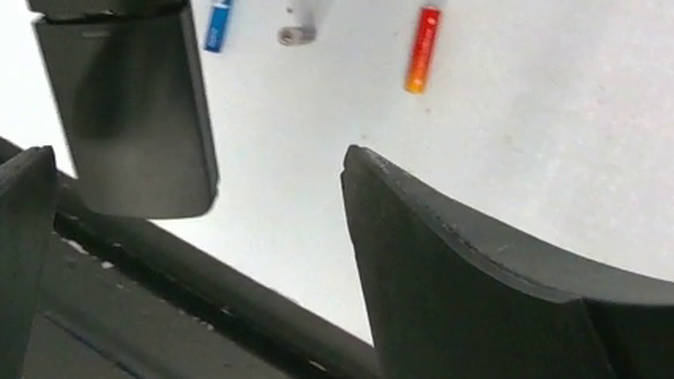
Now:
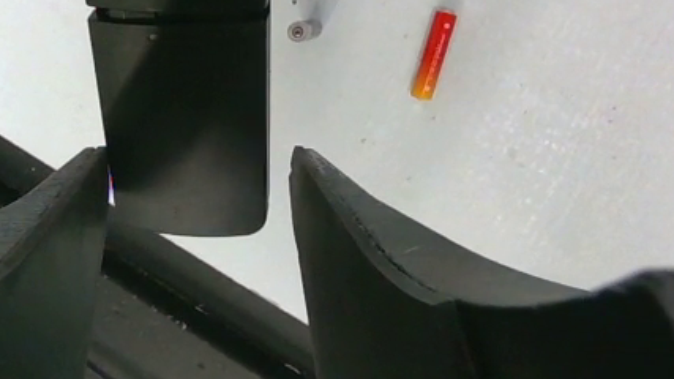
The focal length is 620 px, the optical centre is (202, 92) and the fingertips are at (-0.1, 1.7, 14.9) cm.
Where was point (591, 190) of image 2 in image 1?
[588, 170]
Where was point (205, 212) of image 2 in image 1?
[158, 195]
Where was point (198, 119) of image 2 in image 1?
[139, 108]
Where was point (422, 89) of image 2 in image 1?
[414, 83]
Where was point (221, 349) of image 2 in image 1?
[247, 349]
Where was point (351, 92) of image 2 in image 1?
[348, 91]
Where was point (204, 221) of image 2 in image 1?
[158, 204]
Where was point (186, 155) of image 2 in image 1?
[134, 144]
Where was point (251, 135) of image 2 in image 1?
[186, 119]
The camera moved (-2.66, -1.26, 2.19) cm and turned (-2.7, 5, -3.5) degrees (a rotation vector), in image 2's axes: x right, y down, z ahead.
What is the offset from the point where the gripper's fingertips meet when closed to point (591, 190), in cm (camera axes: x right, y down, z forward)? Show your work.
Same point in image 1: (588, 170)
Lens distortion: small
Without the rotation = (588, 170) rotated by (2.7, -5, 3.5) degrees = (511, 158)
Shift in x = 511 - 591 = -80 px
Pixels from centre = 511 - 202 = 309 px
Depth = (focal length * move right - pixels from centre * move ahead) / shift = (620 * (-2.66) - 309 * 2.19) / (-80) = (-1649.2 - 676.71) / (-80) = -2325.91 / (-80) = 29.1 cm
Right of the camera ≈ 18.5 cm
Down from the camera ≈ 4.7 cm
Offset = (right, down, depth) - fingertips = (18.5, 4.7, 29.1) - (-0.1, 1.7, 14.9) = (18.6, 3.0, 14.2) cm
Would the fingertips close on that exact spot? no
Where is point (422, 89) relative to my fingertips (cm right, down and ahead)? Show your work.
Same point in image 1: (414, 83)
Lens distortion: small
Without the rotation = (414, 83) rotated by (2.7, -5, 3.5) degrees = (356, 65)
Shift in x = 356 - 422 = -66 px
Pixels from centre = 356 - 202 = 154 px
Depth = (focal length * move right - pixels from centre * move ahead) / shift = (620 * (-2.66) - 154 * 2.19) / (-66) = (-1649.2 - 337.26) / (-66) = -1986.46 / (-66) = 30.1 cm
Right of the camera = (x - centre x) * depth / focal length = (422 - 202) * 30.1 / 620 = 10.7 cm
Down from the camera = (y - centre y) * depth / focal length = (89 - 92) * 30.1 / 620 = -0.1 cm
Offset = (right, down, depth) - fingertips = (10.7, -0.1, 30.1) - (-0.1, 1.7, 14.9) = (10.8, -1.8, 15.2) cm
Would the fingertips close on that exact spot? no
